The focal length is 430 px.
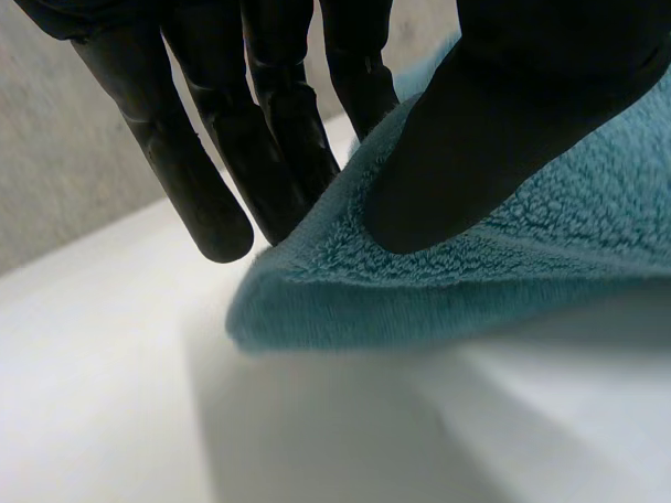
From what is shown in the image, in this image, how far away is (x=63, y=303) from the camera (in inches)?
13.47

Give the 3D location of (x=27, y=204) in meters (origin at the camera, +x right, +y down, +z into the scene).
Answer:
(-0.364, -0.055, 0.511)

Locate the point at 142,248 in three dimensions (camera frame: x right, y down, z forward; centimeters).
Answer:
(-17.6, -0.3, 39.7)

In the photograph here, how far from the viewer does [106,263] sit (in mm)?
398

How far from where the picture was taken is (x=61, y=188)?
51.9 cm

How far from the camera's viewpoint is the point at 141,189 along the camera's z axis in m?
0.555

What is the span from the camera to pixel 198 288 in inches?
11.03

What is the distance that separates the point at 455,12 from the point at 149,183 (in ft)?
1.691

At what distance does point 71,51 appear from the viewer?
0.485 meters

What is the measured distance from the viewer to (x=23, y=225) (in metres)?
0.515

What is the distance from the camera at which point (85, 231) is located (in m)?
0.543

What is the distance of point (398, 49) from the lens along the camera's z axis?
64.0cm

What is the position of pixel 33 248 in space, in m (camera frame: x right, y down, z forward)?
(-0.367, -0.003, 0.526)

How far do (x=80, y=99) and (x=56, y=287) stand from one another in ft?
0.791

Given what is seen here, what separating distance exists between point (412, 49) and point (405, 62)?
0.072 feet
